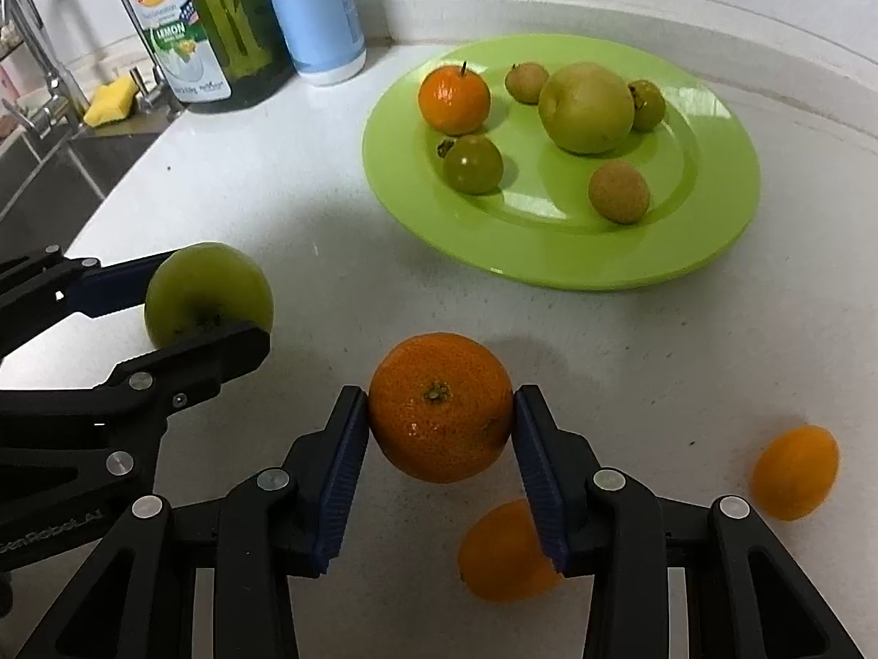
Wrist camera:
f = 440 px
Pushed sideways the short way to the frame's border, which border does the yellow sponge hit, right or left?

left

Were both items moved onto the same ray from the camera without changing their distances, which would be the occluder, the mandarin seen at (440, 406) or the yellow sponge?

the mandarin

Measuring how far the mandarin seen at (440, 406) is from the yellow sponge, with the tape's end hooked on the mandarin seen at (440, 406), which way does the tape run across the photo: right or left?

left

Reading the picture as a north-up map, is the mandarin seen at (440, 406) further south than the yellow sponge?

yes

